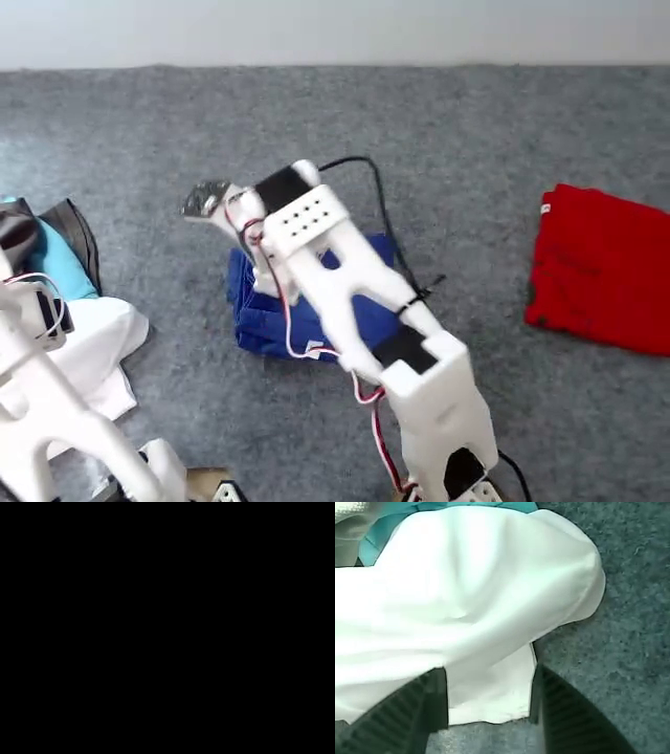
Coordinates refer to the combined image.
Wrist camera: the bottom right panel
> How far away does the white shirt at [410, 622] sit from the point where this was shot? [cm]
Roughly 16.5 cm from the viewpoint.
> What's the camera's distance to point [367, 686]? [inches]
Roughly 6.8 in from the viewpoint.
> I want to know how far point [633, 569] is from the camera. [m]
0.236 m or so.
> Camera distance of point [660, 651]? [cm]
I'd say 24.4 cm.
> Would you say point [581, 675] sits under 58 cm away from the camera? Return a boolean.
True
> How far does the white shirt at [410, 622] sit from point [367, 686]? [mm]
The distance is about 35 mm.
